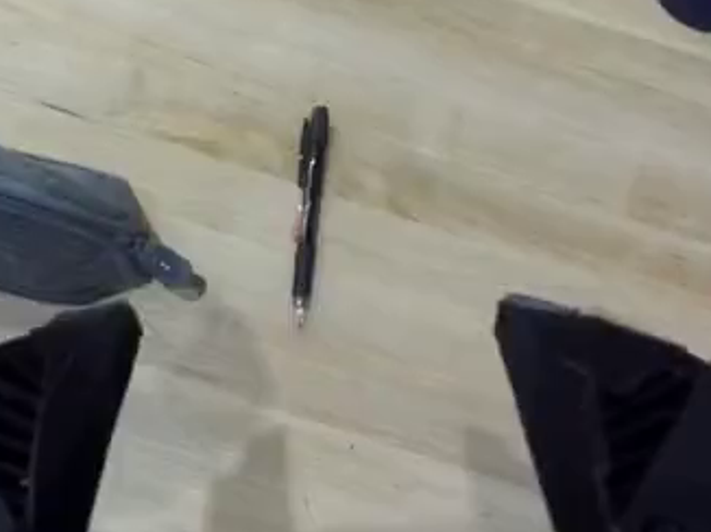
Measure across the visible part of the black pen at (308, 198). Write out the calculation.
Real size ≈ 14.0 cm
Opposite edges: (297, 328), (317, 108)
Size in the image = sqrt((317 - 297)^2 + (328 - 108)^2) = 221 px
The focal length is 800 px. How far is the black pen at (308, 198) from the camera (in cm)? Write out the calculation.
Depth = focal length * real size / size in the image = 800 * 14.0 / 221 = 50.7 cm
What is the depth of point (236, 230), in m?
0.49
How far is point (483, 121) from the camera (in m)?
0.52
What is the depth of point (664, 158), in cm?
52.2
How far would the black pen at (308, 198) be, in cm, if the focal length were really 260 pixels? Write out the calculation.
Depth = focal length * real size / size in the image = 260 * 14.0 / 221 = 16.5 cm
